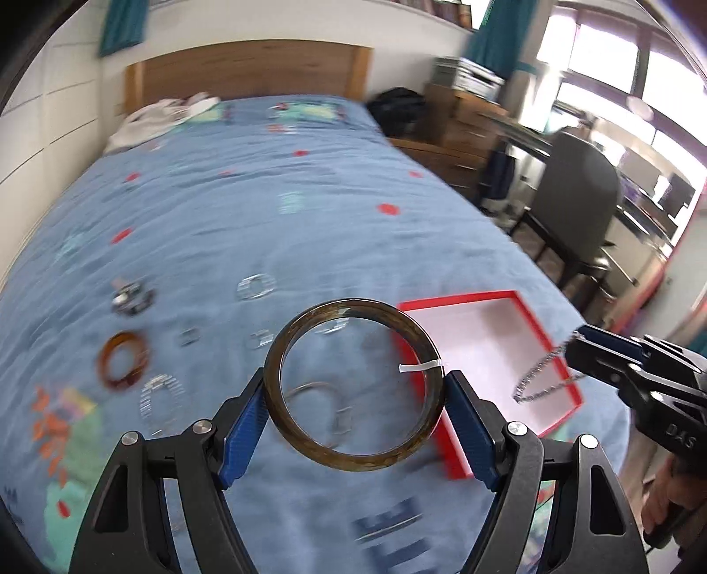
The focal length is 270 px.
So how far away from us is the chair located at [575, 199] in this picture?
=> 760 millimetres
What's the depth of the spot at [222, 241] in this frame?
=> 386 millimetres
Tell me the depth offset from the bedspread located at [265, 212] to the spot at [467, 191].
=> 1331 millimetres
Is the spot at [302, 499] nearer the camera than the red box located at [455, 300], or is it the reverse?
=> the spot at [302, 499]
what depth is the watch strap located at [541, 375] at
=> 310 millimetres
